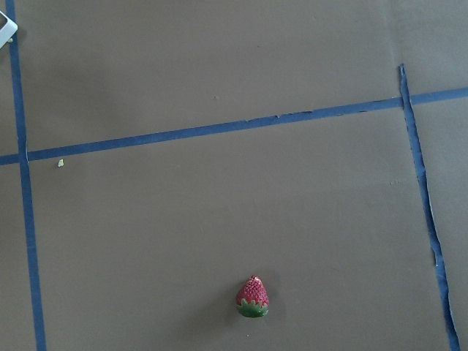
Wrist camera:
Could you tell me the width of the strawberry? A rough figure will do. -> 3 cm
